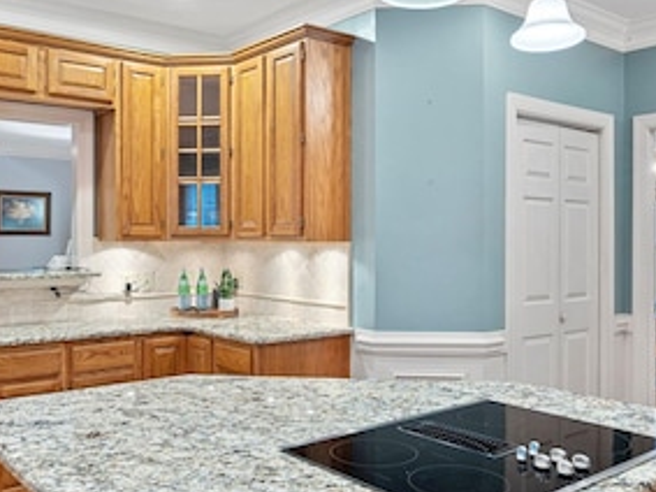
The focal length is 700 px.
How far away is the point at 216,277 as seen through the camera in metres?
4.70

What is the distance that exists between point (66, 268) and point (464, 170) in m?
2.39

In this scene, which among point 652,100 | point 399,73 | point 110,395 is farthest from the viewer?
point 652,100

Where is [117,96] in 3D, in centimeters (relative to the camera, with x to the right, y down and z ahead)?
(-124, -88, 403)

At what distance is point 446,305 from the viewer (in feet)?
12.0

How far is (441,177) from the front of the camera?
3.65 meters

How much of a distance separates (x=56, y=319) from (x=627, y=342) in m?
3.49

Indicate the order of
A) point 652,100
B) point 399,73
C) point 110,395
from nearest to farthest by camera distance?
1. point 110,395
2. point 399,73
3. point 652,100

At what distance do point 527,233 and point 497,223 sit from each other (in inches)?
10.9

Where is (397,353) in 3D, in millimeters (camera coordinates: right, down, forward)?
(359, 559, 3670)

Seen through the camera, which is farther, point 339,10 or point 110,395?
point 339,10

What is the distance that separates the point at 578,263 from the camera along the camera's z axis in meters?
4.21

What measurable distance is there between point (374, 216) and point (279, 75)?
0.97 meters

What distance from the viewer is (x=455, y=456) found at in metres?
1.55

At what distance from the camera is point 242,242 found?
4510 mm

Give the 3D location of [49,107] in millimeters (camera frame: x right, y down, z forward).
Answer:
(-1652, -821, 4062)

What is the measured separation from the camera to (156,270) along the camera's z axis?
4.48 metres

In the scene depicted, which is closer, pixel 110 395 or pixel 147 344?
pixel 110 395

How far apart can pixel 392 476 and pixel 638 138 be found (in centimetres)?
369

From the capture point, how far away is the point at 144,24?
4.31m

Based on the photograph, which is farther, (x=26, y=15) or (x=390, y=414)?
(x=26, y=15)

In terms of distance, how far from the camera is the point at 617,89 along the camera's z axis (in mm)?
4437

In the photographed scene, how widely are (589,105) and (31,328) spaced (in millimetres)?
3444
